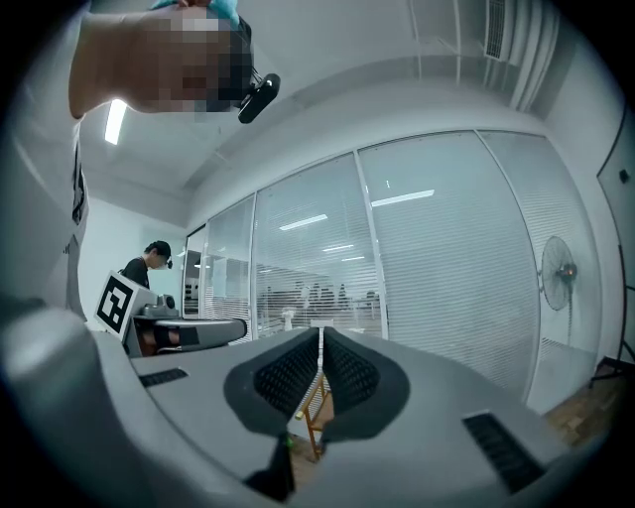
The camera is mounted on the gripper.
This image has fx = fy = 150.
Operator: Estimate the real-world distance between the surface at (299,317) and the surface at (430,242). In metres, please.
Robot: 1.016 m
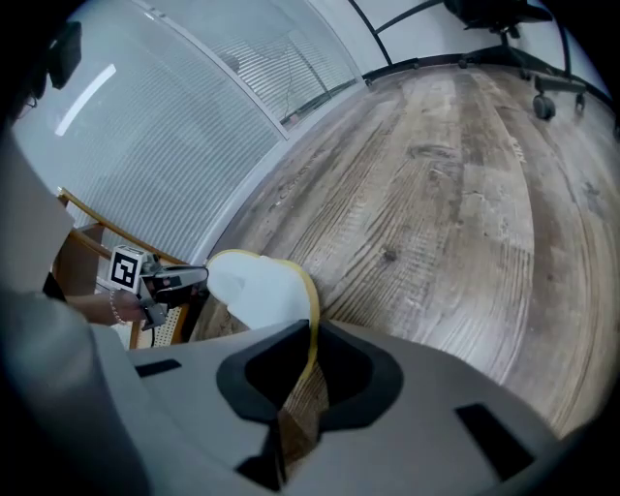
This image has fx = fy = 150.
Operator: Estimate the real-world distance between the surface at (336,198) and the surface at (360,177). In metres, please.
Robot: 0.057 m
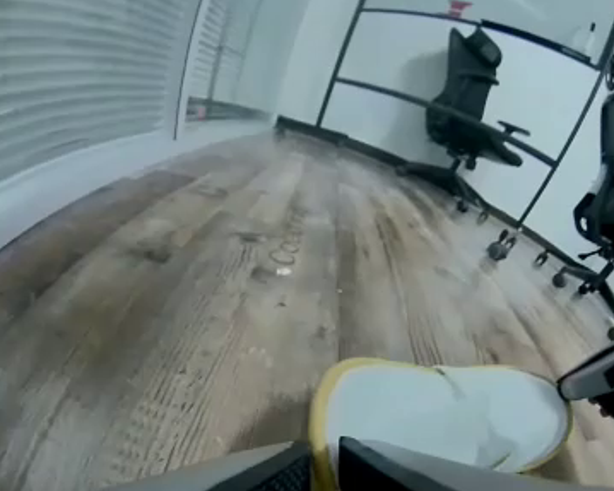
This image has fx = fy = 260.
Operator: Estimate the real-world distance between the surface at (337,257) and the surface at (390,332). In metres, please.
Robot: 0.150 m
